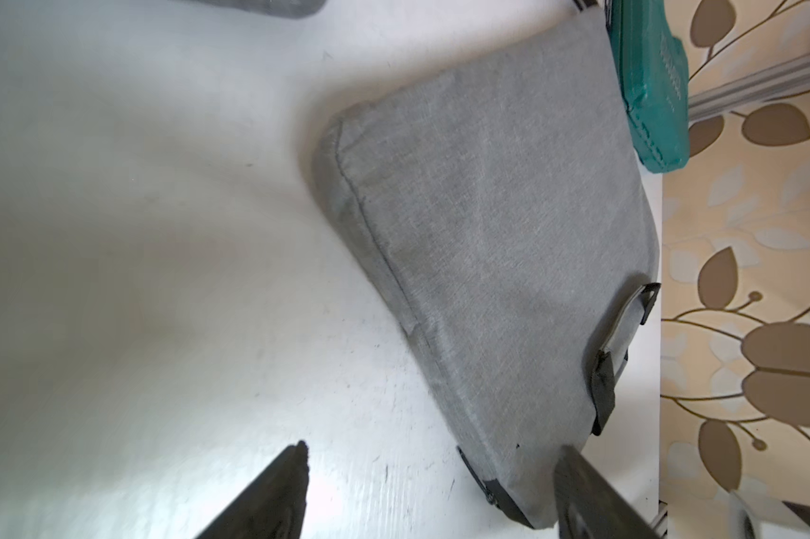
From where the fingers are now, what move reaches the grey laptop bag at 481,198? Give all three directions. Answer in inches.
right: 1.2 inches, up: 1.8 inches and forward: 5.0 inches

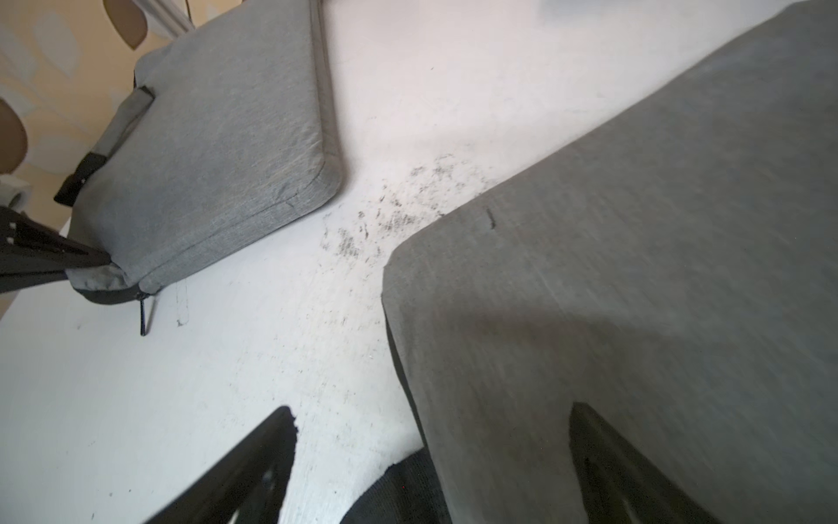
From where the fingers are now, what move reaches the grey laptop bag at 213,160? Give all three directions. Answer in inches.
left: 8.5 inches, up: 1.5 inches and forward: 9.9 inches

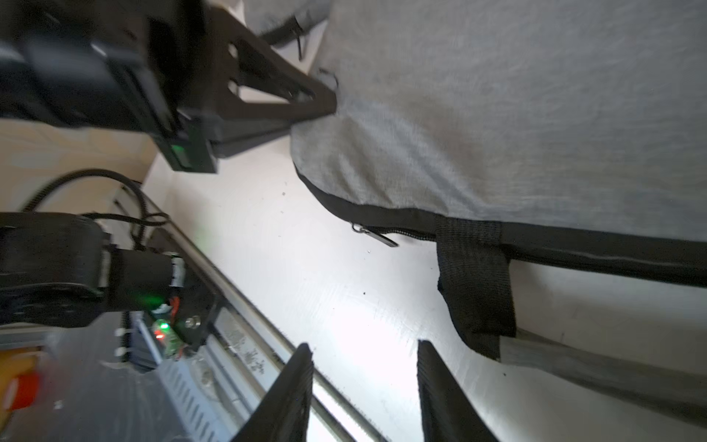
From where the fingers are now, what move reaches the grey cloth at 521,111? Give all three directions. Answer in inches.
right: 3.9 inches, up: 3.0 inches and forward: 3.8 inches

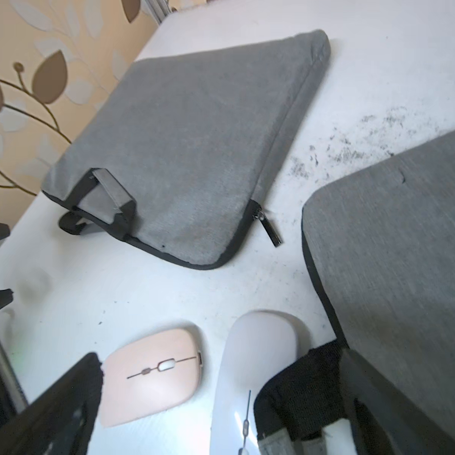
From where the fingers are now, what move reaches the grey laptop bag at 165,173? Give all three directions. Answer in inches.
left: 2.2 inches, up: 0.1 inches and forward: 9.5 inches

